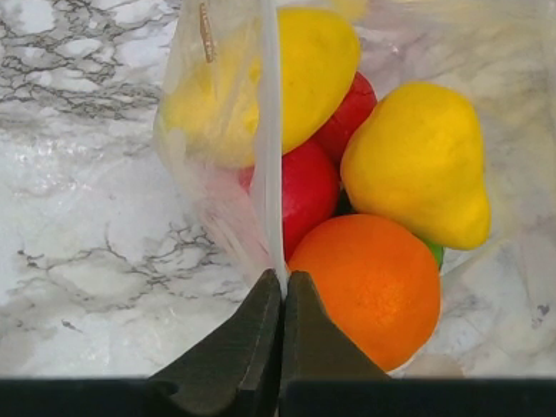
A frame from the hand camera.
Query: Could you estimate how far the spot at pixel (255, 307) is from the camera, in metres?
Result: That's 0.114 metres.
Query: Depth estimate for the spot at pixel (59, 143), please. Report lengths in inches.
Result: Estimated at 14.0 inches.
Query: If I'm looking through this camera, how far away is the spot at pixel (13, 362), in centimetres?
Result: Somewhere near 36.8 centimetres.
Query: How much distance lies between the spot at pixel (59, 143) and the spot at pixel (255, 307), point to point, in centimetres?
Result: About 28.2 centimetres, straight-line.
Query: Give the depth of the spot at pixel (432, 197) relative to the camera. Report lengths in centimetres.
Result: Approximately 26.2 centimetres.
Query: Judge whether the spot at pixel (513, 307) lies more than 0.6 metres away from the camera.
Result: no
